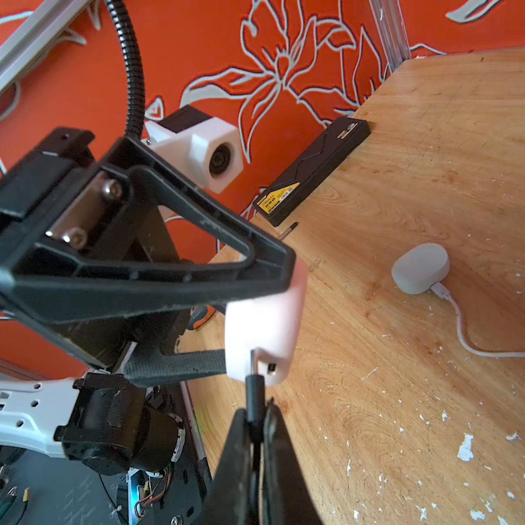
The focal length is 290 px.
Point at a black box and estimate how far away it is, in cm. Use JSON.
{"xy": [312, 173], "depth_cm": 55.1}
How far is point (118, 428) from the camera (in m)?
0.301
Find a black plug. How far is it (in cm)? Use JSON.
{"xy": [253, 390], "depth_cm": 8.7}
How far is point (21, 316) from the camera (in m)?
0.100
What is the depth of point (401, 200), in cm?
42.2
